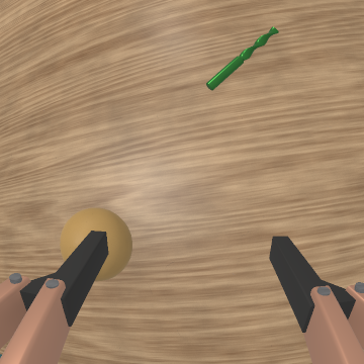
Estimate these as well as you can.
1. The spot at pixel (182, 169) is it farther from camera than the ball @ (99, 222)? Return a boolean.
True
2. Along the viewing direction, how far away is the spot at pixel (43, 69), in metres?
0.356 metres
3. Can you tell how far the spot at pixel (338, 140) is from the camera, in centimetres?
23.4 centimetres
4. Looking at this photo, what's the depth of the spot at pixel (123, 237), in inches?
9.0 inches
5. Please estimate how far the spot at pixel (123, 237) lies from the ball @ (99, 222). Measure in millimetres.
24 millimetres
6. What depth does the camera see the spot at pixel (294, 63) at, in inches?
10.2 inches
